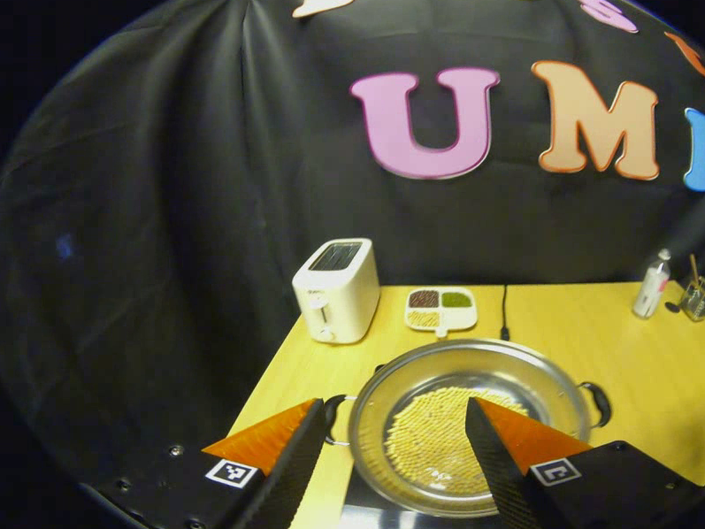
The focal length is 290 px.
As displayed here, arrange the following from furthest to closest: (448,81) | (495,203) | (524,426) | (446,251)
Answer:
(446,251), (495,203), (448,81), (524,426)

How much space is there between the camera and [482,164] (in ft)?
1.72

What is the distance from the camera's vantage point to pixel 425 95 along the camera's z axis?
0.49 meters

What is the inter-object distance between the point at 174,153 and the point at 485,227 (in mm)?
729

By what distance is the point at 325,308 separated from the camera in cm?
52.1

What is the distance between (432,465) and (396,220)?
0.57 metres

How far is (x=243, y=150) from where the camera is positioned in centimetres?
66.1

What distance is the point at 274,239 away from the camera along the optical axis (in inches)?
31.47

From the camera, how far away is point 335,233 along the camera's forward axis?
2.424 feet

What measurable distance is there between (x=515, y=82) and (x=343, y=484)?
2.789ft

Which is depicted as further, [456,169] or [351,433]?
[456,169]

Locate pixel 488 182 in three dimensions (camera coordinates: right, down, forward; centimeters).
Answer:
(28.8, -20.9, 54.1)

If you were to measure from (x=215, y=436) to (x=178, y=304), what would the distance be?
15.60 inches

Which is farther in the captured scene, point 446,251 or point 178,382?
point 446,251

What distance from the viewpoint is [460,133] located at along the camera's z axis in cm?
50.8

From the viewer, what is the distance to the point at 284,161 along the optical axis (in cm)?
67.6

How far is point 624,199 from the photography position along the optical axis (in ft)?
1.34

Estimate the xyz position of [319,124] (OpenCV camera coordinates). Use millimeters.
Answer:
(-90, -379, 599)

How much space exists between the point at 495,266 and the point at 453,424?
469mm

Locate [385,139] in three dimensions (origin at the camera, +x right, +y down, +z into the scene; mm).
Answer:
(63, -318, 573)

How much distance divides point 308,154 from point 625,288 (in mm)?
933

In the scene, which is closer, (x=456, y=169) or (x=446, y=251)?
(x=456, y=169)

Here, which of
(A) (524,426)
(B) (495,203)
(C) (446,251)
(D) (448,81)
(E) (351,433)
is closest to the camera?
(A) (524,426)
